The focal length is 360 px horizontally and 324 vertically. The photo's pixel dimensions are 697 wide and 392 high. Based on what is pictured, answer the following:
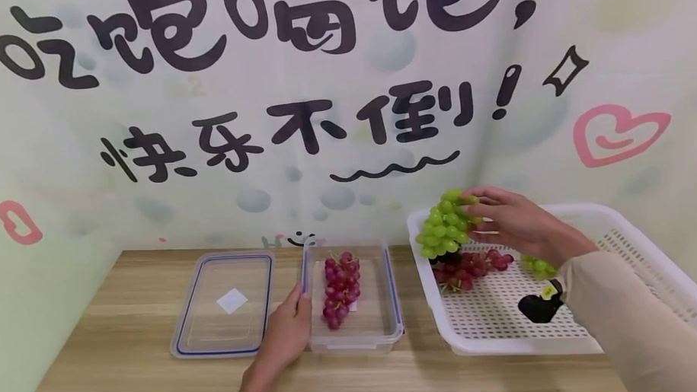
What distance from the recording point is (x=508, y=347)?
0.474 meters

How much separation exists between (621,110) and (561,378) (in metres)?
0.419

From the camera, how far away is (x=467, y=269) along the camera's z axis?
631 mm

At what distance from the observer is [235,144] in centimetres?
52.8

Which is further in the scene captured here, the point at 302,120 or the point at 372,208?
the point at 372,208

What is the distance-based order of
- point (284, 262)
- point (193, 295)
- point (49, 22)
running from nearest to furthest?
1. point (49, 22)
2. point (193, 295)
3. point (284, 262)

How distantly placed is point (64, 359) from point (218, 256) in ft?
0.919

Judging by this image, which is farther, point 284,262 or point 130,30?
point 284,262

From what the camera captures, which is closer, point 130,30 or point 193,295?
point 130,30

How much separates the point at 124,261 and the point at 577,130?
2.764 feet

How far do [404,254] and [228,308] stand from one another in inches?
12.99

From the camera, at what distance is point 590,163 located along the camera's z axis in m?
0.619

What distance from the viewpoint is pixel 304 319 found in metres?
0.501

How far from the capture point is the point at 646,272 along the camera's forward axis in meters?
0.595

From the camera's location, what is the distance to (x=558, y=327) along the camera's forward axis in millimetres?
492

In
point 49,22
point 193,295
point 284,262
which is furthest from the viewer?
point 284,262

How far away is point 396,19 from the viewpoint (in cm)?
41.6

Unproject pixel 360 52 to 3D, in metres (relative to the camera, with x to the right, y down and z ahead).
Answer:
(0.015, -0.198, 0.448)

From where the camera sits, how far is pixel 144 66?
0.416m

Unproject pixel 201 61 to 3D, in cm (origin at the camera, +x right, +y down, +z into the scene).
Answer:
(-18.4, -18.5, 42.9)

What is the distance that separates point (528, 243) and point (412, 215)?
20.2 cm

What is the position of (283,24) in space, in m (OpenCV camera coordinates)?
(-0.078, -0.228, 0.419)

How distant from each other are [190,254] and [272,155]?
0.325 m
